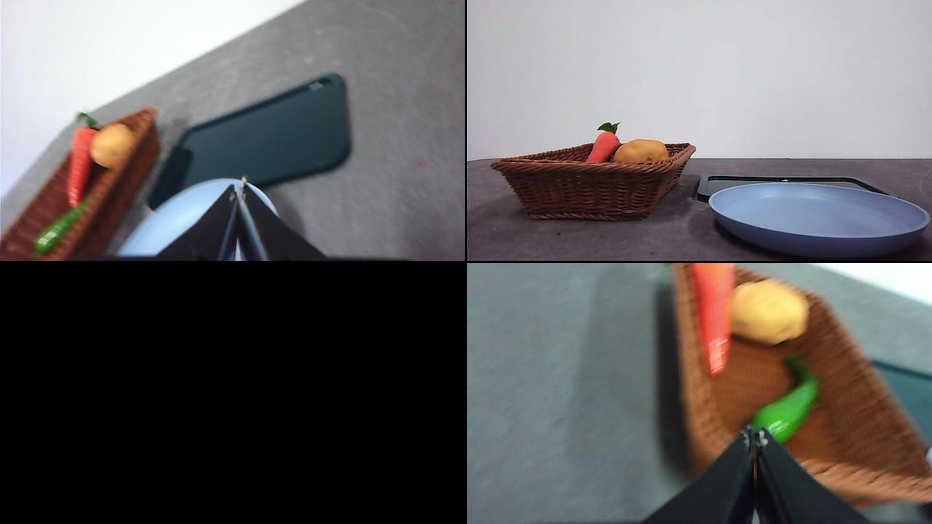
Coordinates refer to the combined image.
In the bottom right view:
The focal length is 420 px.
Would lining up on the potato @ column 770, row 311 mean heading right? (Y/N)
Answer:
Y
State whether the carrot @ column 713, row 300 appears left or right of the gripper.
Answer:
Left
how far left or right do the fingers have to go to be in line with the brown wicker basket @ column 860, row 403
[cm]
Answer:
Right 9.5 cm
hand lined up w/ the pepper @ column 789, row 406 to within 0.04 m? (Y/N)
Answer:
N
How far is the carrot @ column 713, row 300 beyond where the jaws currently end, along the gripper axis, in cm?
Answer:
About 26.8 cm
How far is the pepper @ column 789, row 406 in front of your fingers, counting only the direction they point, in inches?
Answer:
About 7.1 in
